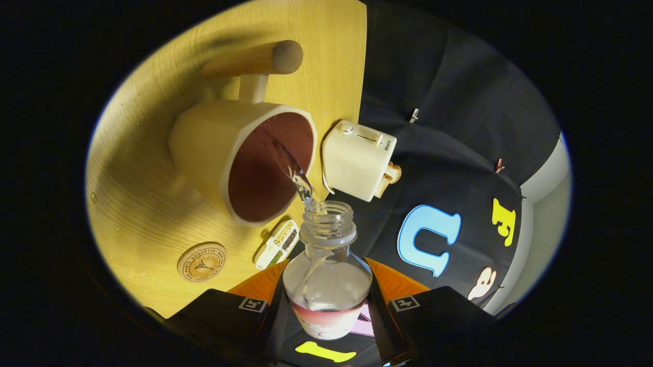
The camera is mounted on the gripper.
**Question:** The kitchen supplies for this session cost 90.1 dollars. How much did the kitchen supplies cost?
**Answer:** The kitchen supplies cost 90.1 dollars.

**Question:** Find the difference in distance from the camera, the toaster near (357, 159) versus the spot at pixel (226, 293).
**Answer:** Approximately 29.7 centimetres

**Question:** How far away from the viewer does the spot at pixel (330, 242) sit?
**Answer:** Approximately 9.1 centimetres

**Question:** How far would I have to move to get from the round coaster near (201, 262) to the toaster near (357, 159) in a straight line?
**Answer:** Approximately 36.5 centimetres

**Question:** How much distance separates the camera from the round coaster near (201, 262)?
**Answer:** Approximately 15.4 centimetres

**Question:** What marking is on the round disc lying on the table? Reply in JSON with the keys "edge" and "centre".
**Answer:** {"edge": "ring of lettering", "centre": "dark emblem"}

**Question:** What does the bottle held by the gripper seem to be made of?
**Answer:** Clear plastic

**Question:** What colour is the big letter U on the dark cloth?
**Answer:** Light blue

